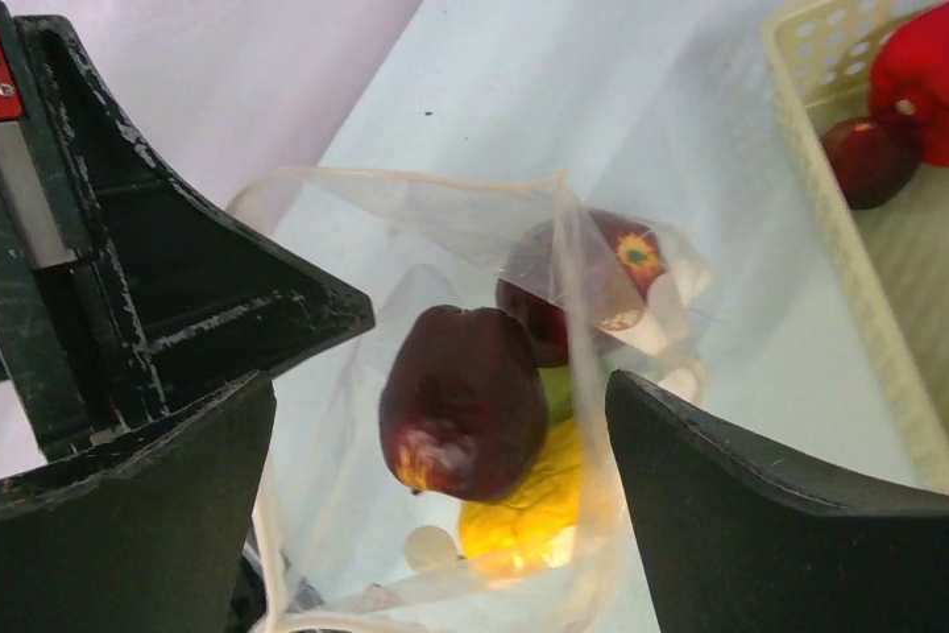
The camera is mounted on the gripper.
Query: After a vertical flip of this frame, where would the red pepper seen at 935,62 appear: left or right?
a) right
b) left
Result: a
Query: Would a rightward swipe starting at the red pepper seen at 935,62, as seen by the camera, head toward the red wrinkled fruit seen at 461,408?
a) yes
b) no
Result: b
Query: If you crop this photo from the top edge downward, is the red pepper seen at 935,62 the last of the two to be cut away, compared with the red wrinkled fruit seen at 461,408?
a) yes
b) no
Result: b
